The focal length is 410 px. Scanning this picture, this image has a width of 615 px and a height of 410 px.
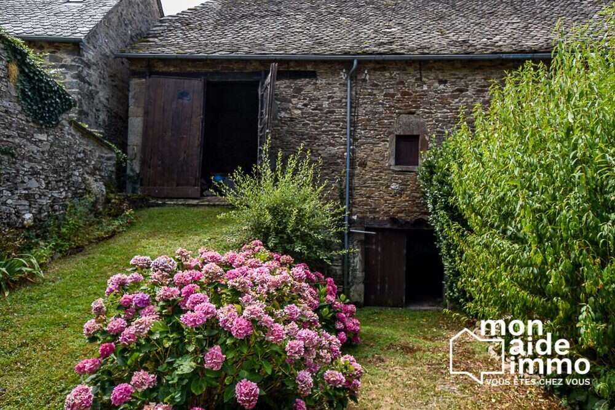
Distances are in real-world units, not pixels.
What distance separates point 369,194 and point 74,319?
18.1 ft

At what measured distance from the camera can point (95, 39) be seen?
8172 millimetres

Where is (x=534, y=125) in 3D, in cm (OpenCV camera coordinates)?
(190, -66, 344)

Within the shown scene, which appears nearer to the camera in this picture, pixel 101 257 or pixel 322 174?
pixel 101 257

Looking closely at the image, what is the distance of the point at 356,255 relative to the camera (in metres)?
8.14

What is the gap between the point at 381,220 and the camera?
8.09 metres

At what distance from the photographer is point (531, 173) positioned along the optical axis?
3309 mm

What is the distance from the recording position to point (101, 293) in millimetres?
4902

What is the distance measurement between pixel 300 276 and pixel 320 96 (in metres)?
5.49

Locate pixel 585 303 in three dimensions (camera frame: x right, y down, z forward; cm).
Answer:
(203, 72, 300)

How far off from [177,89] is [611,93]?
778cm

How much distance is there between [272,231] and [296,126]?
3.36 m

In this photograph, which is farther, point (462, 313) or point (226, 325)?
point (462, 313)

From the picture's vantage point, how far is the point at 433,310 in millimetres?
7957

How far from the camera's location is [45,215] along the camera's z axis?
245 inches

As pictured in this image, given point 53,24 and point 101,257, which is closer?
point 101,257

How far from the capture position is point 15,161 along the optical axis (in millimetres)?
5711

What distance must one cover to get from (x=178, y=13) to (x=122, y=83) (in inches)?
106

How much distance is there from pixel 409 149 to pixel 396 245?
6.36 feet

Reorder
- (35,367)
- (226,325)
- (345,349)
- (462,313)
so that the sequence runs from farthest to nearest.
(462,313), (345,349), (35,367), (226,325)

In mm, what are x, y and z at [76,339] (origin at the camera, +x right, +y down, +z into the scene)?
(-2234, 1297, 3975)

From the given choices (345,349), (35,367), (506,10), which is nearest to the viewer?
(35,367)

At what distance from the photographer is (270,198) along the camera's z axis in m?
5.85
